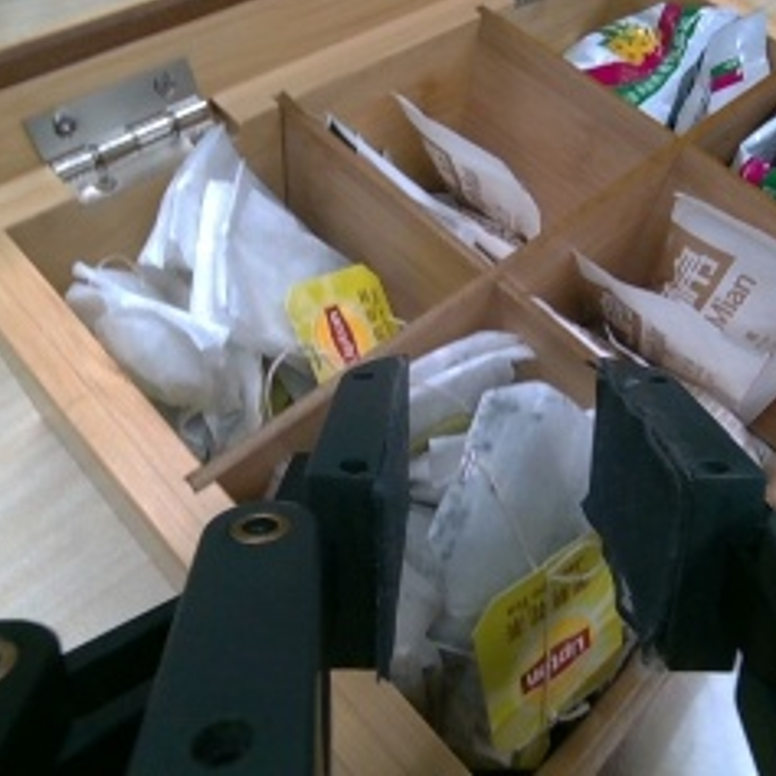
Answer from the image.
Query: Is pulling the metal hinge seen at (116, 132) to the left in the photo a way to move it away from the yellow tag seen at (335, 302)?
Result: yes
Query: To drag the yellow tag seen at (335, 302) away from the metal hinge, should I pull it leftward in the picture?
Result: no
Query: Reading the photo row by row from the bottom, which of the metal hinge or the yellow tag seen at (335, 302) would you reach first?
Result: the yellow tag
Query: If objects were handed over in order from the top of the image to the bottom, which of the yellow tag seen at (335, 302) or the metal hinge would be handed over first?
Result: the metal hinge
